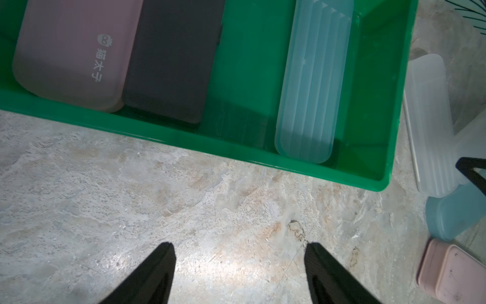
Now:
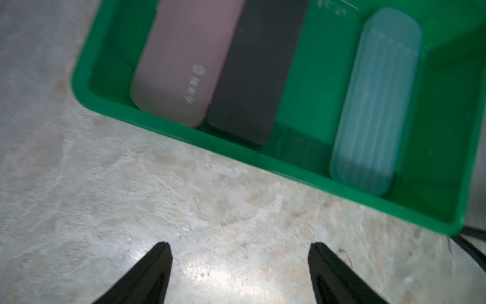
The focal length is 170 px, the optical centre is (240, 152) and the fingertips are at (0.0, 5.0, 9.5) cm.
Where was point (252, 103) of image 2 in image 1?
[177, 77]
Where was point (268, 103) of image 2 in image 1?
[196, 76]
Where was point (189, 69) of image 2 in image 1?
[93, 40]
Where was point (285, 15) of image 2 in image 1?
out of view
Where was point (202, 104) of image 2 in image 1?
[117, 83]
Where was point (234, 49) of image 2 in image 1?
[147, 13]
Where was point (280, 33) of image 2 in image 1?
out of view
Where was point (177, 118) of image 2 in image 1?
[85, 101]
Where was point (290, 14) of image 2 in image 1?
out of view
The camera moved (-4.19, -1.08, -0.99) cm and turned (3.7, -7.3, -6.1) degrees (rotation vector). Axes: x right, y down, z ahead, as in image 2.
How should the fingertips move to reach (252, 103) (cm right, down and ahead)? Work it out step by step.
Match in image 1: (177, 77)
Lens distortion: small
Corrected for the turn = (177, 77) rotated by (-3.7, 7.3, 6.1) degrees = (209, 87)
Shift in x = 209 − 252 = -43 px
Pixels from centre = 209 − 240 = -31 px
Depth = (focal length × move right − pixels from centre × move ahead) / shift = (170 × (-4.19) − (-31) × (-0.99)) / (-43) = (-712.3 − 30.69) / (-43) = -742.99 / (-43) = 17.3 cm
Right of the camera ≈ 1.3 cm
Down from the camera ≈ -4.7 cm
From the fingertips = (right, down, depth) − fingertips = (1.3, -4.7, 17.3) − (0.0, 5.0, 9.5) = (1.3, -9.7, 7.8) cm
Between the fingers? no
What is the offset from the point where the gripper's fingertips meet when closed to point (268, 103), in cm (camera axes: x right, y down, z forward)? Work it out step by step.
Match in image 1: (196, 76)
Lens distortion: small
Corrected for the turn = (196, 76) rotated by (-3.7, 7.3, 6.1) degrees = (227, 87)
Shift in x = 227 − 268 = -41 px
Pixels from centre = 227 − 240 = -13 px
Depth = (focal length × move right − pixels from centre × move ahead) / shift = (170 × (-4.19) − (-13) × (-0.99)) / (-41) = (-712.3 − 12.87) / (-41) = -725.17 / (-41) = 17.7 cm
Right of the camera ≈ 2.9 cm
Down from the camera ≈ -4.8 cm
From the fingertips = (right, down, depth) − fingertips = (2.9, -4.8, 17.7) − (0.0, 5.0, 9.5) = (2.9, -9.8, 8.2) cm
Between the fingers? no
